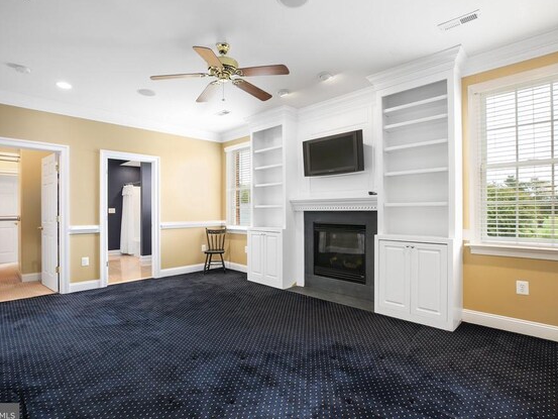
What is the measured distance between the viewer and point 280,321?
3.42 meters

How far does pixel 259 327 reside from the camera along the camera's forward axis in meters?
3.25

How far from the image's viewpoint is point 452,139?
3217mm

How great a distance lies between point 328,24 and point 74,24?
2139 mm

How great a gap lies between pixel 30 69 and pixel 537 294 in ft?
18.4

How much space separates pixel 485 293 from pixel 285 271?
8.32 ft

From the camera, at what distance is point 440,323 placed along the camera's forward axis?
10.4ft

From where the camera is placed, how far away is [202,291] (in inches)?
183

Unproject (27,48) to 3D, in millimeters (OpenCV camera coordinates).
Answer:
(-2413, -1539, 2967)

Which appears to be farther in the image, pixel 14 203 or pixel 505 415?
pixel 14 203

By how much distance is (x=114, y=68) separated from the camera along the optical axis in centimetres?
339

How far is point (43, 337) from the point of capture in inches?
116

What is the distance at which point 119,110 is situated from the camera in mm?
4816

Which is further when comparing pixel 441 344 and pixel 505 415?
pixel 441 344

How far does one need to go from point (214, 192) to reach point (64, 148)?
2.65 meters

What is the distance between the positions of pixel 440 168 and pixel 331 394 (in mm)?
2484

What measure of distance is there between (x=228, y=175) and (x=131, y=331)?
12.5 feet

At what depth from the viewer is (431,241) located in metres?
3.26

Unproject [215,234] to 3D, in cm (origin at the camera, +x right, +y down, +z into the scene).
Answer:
(-127, 50, 623)

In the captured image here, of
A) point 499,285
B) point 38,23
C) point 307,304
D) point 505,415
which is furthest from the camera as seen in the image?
point 307,304

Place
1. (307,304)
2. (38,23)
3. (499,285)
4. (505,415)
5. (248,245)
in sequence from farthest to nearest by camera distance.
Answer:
1. (248,245)
2. (307,304)
3. (499,285)
4. (38,23)
5. (505,415)

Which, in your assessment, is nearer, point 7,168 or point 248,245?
point 248,245

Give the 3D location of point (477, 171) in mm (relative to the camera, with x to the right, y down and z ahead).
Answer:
(2054, -396, 3297)
